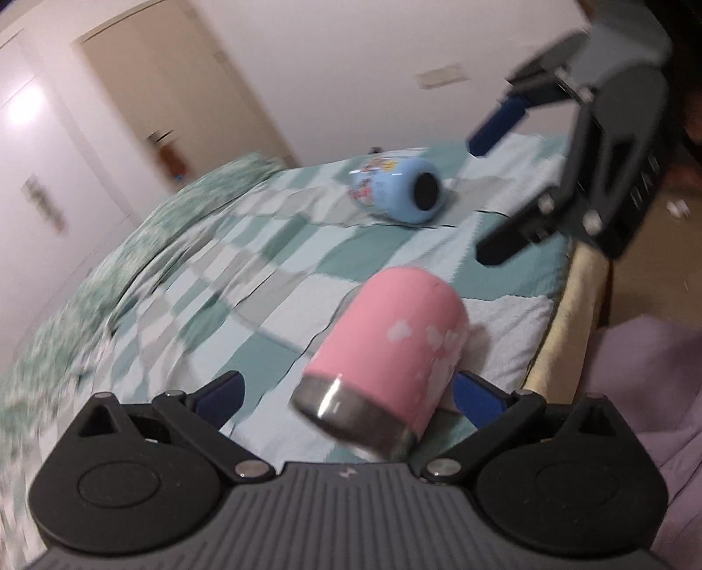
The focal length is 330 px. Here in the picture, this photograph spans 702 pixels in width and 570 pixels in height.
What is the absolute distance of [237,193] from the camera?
0.972 metres

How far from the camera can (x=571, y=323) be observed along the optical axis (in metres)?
0.183

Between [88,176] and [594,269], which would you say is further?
[88,176]

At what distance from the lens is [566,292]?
197 millimetres

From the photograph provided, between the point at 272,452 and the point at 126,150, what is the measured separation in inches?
84.82

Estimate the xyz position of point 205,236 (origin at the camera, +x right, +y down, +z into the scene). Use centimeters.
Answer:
(-40.9, -16.2, 86.3)

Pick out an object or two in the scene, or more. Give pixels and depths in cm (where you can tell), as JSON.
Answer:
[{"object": "purple cloth", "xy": [650, 395]}, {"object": "pink cup", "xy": [395, 337], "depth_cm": 16.3}, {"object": "checked bedspread", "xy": [246, 280], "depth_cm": 51.0}]

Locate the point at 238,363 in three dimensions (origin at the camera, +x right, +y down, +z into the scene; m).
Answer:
(-0.124, 0.078, 0.349)

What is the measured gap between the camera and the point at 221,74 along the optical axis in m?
1.826

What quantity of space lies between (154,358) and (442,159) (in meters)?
0.560

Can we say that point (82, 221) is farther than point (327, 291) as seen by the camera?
Yes

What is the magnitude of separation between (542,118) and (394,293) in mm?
1390

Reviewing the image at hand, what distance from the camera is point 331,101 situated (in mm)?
1765

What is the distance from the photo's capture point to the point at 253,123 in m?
2.079

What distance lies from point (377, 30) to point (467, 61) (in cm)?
47.4

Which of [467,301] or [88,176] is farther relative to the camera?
[88,176]

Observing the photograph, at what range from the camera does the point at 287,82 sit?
1821mm

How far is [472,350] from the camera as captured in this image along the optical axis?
20.9 centimetres
